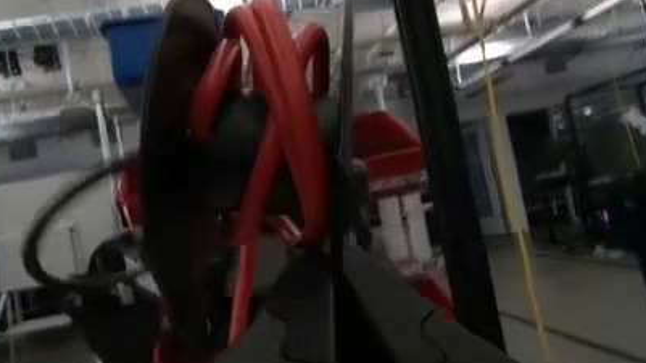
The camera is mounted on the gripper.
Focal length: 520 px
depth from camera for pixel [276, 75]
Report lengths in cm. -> The camera is 10.8 centimetres from pixel [276, 75].
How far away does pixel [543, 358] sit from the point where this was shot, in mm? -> About 3199 millimetres.
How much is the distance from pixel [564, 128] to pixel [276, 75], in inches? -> Somewhere around 225.9 inches.
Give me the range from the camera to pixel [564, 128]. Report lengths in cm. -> Somewhere near 529.6 centimetres.
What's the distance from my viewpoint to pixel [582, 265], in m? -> The camera is 5.360 metres from pixel [582, 265].
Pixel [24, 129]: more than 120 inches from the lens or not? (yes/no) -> yes
